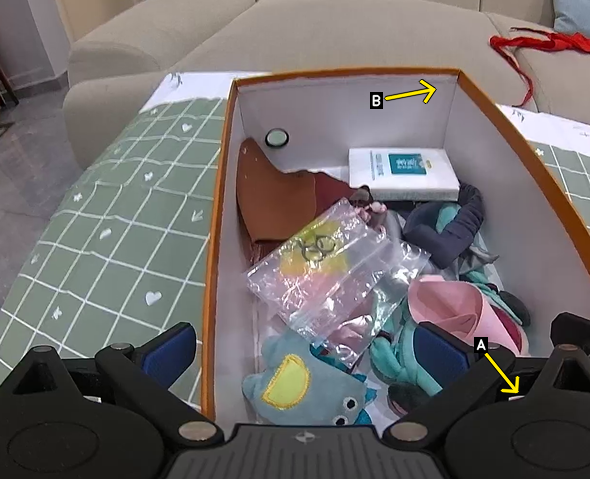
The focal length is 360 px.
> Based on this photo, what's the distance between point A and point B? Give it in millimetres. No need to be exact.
297 mm
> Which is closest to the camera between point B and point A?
point A
